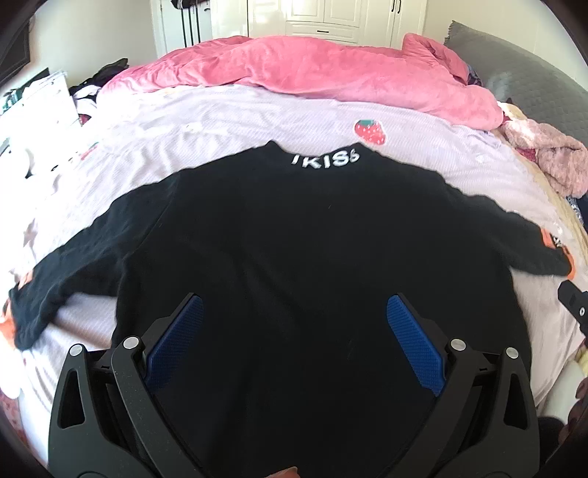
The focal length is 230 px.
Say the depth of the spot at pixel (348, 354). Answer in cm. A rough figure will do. I'd say 15 cm.
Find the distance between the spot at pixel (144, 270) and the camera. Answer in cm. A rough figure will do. Its depth is about 16 cm.
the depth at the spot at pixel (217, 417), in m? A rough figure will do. Close to 0.11 m.
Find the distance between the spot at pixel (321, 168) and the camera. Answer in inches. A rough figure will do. Approximately 11 in.
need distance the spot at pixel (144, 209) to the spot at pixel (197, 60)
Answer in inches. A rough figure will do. Roughly 23 in.
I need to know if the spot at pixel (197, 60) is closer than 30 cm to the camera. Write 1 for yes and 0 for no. 0
